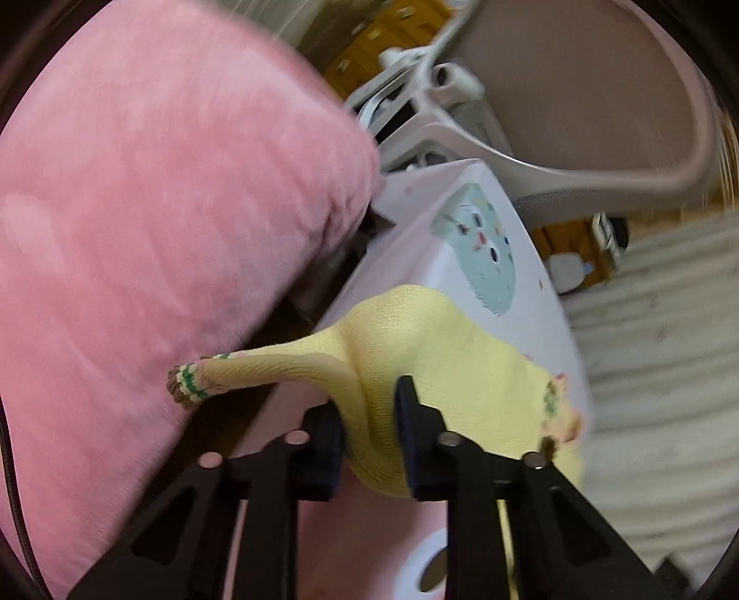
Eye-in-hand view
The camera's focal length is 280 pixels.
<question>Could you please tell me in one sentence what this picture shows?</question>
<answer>A black two-fingered gripper is at a piece of soft yellow knitted fabric, which lies over a pale surface with cartoon prints beside something pink and plush.</answer>
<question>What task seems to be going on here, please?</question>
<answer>The gripper seems to be picking up or handling a yellow knitted item.</answer>
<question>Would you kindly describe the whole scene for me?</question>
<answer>In the middle, a black gripper is at a yellow knitted item with a patterned end, on a pastel surface printed with cartoon faces. A large pink plush item fills the left side. Behind them are a chair with a grey back and white frame, some wooden drawers, and pale draped fabric on the right.</answer>
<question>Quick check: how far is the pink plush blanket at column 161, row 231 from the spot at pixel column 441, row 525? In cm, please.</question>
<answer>28.7 centimeters</answer>
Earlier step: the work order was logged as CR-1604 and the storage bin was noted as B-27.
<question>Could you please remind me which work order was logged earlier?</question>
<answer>Work order CR-1604.</answer>
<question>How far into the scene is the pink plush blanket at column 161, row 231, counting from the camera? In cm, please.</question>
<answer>17.4 centimeters</answer>
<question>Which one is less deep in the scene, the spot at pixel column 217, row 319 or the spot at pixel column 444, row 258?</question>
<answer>the spot at pixel column 444, row 258</answer>
